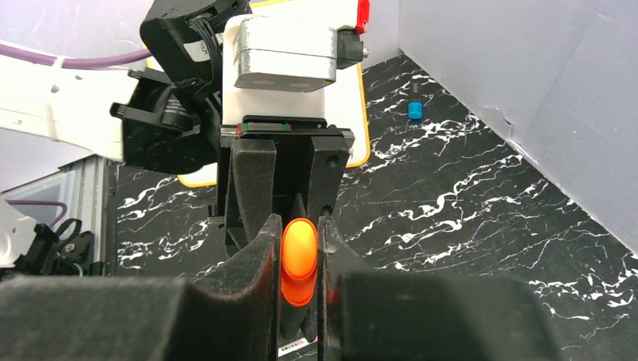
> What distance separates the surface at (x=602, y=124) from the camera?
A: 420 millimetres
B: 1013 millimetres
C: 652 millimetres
A
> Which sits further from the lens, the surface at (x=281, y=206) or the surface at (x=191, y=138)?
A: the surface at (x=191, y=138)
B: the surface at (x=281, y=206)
A
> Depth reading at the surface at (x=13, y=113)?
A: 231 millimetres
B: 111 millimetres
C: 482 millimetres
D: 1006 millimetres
A
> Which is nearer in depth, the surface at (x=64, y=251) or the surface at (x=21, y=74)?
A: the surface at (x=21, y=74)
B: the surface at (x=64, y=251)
A
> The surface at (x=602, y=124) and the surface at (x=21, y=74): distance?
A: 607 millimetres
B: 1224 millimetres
A
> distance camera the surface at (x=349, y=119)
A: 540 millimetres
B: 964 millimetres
A
